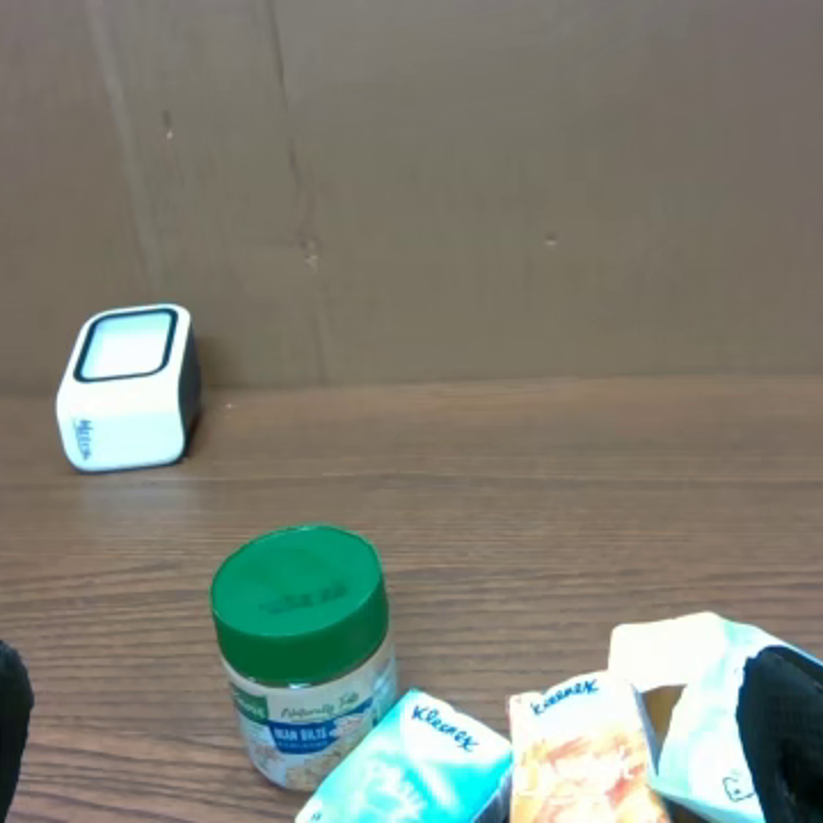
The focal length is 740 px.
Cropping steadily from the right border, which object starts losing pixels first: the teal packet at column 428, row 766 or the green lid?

the teal packet

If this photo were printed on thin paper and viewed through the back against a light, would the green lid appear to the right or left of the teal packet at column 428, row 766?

right

